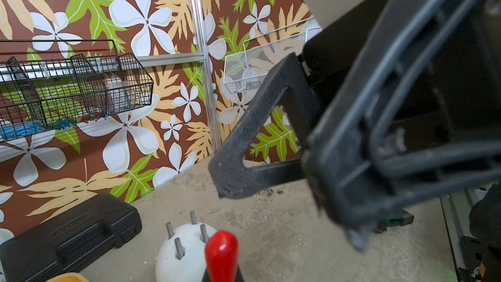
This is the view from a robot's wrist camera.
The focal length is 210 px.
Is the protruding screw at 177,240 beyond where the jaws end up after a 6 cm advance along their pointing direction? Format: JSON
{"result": true}
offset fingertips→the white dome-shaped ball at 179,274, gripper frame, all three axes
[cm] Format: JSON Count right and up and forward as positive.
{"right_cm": -6.0, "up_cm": -18.7, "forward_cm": 11.5}
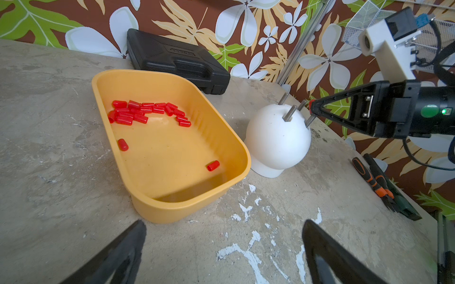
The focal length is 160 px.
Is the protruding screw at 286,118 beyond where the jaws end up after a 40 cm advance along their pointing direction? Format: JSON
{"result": false}
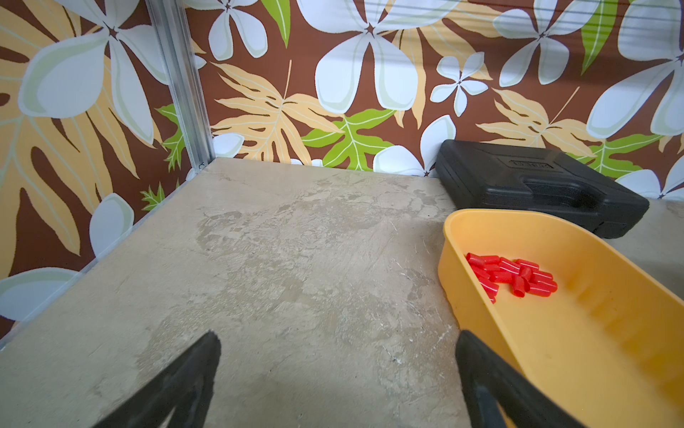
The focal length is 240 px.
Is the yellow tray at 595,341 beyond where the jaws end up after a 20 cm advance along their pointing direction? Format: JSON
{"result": false}
